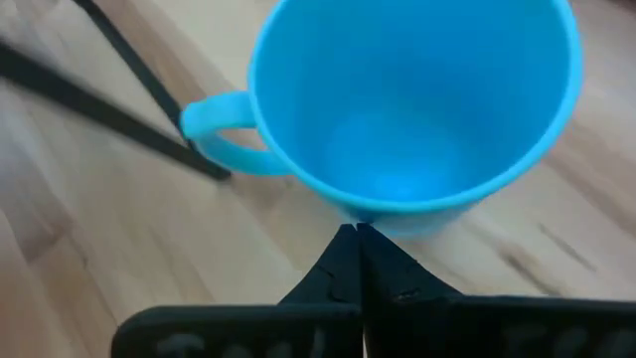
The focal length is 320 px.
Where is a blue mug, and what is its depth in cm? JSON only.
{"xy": [407, 102], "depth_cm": 13.7}
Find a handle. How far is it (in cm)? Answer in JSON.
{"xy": [222, 112], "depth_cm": 9.1}
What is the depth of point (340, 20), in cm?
10.9
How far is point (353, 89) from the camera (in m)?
0.13
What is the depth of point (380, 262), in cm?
7.7
